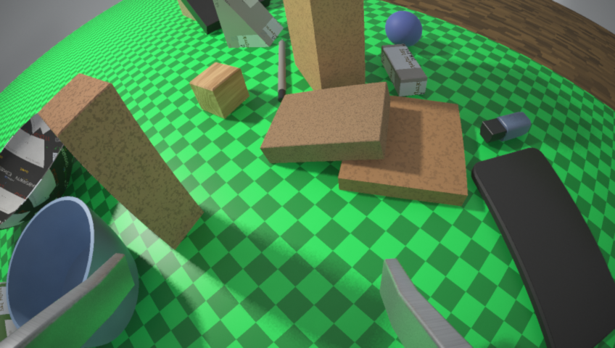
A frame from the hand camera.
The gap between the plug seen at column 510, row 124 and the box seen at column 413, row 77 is 6 centimetres.
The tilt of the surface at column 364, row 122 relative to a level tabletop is 14 deg.
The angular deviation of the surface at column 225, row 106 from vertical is 0 deg.
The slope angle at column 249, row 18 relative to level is 57 deg.
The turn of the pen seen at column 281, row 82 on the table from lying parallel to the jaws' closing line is 87 deg.
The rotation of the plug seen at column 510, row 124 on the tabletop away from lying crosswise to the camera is 13 deg.
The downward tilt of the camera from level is 53 deg.
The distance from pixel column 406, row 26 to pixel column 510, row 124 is 15 centimetres.
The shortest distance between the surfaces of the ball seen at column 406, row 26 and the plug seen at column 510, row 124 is 13 centimetres.
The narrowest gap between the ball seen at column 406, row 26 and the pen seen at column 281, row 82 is 12 centimetres.
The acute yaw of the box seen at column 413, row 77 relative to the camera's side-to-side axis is 85 deg.
